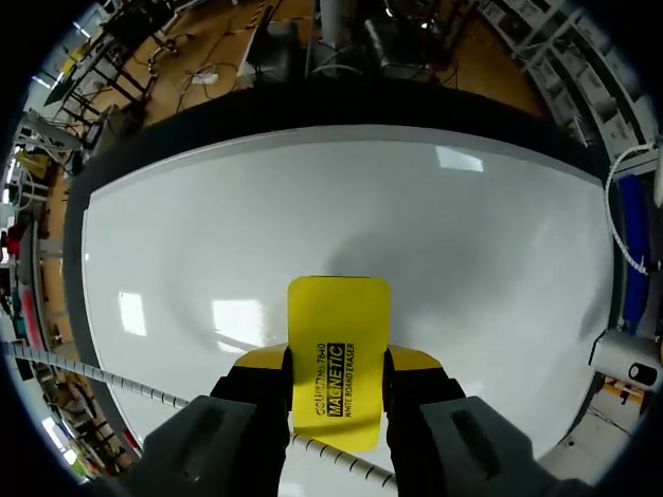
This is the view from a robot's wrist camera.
How far do you reckon the surface at 210,205 is from the surface at 322,166 in inches? Tell me briefly. About 3.8 inches.
please estimate depth for the surface at 205,381
Give it in inches. Answer in a sentence. That's 6.1 inches.
At what distance from the camera does the surface at 322,166 appear in inches? Tell me briefly. 6.4 inches, roughly.
Out of the surface at 362,419 and the surface at 199,244, which is closer in? Answer in a sentence. The surface at 362,419 is nearer.
The surface at 210,205 further away than the surface at 327,409? yes
Looking at this photo, what's the depth of the surface at 268,273 in inches? Tell me briefly. Depth: 6.3 inches.
How far do you reckon the surface at 327,409 is from the surface at 268,273 in inches? Tell me briefly. Somewhere around 4.1 inches.
